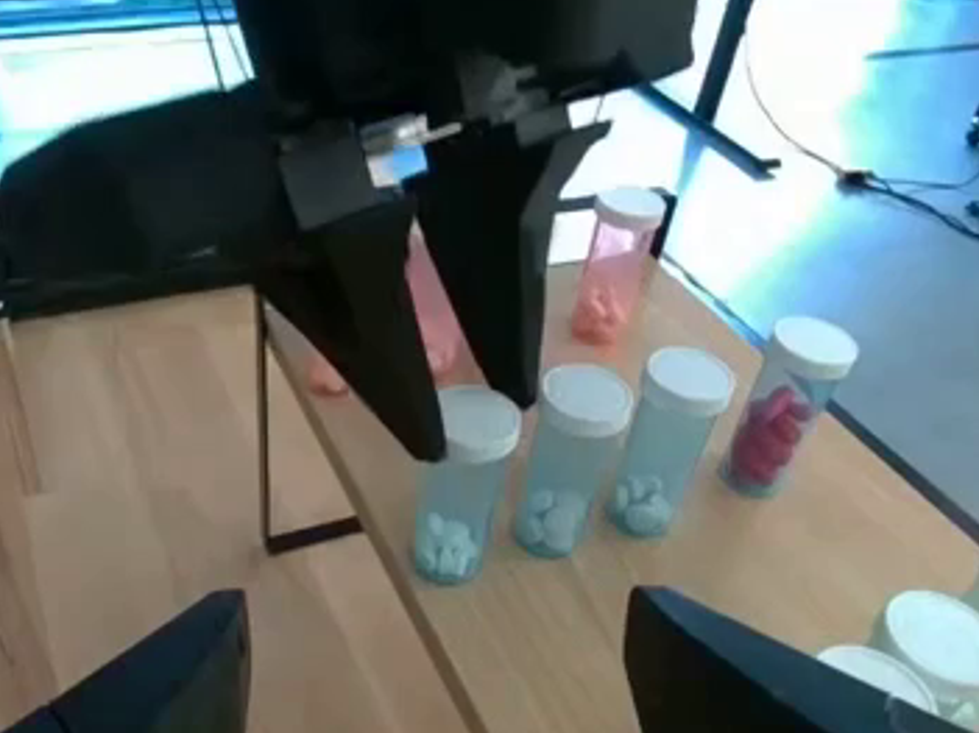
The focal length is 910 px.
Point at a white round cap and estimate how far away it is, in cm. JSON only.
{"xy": [587, 397], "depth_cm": 26.3}
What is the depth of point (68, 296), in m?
0.631
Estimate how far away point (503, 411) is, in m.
0.256
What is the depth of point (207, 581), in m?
0.468
